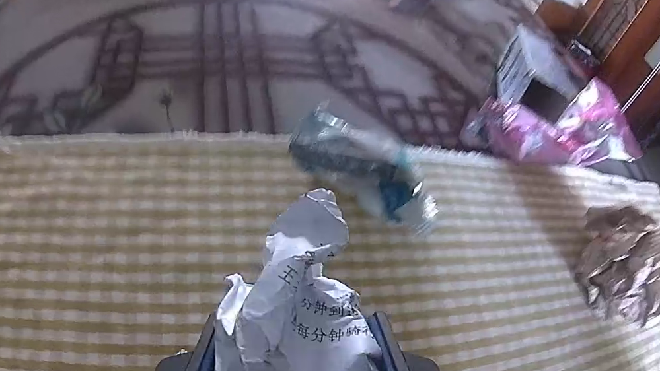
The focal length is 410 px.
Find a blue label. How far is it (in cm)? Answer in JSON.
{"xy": [357, 170], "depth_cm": 19.8}
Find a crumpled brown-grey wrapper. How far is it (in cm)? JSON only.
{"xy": [625, 263], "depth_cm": 19.7}
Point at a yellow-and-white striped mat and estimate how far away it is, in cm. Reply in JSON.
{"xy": [34, 276], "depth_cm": 16.9}
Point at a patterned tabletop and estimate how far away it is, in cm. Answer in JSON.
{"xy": [232, 45], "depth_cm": 28.3}
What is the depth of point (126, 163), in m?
0.211
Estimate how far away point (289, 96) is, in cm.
26.4
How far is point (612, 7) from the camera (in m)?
1.624
